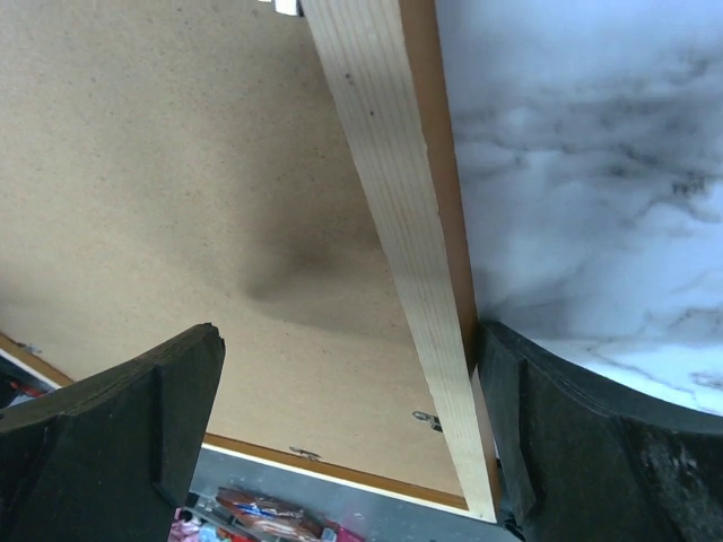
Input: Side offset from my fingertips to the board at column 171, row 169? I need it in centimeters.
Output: 5.2cm to the left
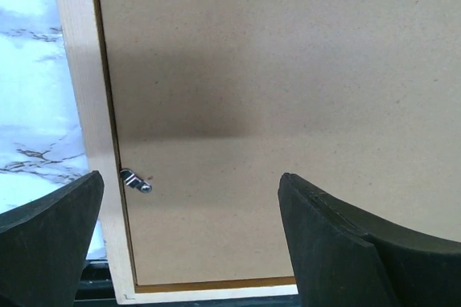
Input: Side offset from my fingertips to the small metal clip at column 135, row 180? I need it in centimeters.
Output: 3.8cm to the left
